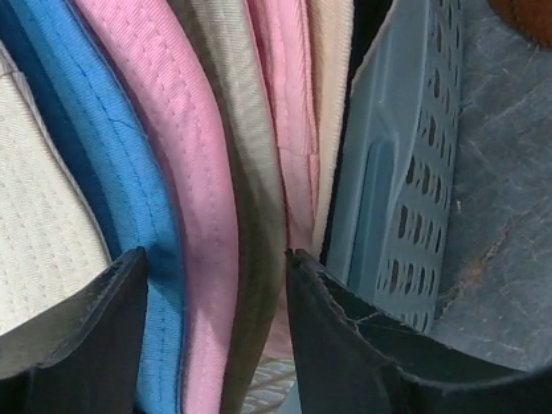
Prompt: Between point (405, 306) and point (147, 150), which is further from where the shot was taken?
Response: point (405, 306)

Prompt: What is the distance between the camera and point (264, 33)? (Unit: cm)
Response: 12.1cm

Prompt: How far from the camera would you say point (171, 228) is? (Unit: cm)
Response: 13.1cm

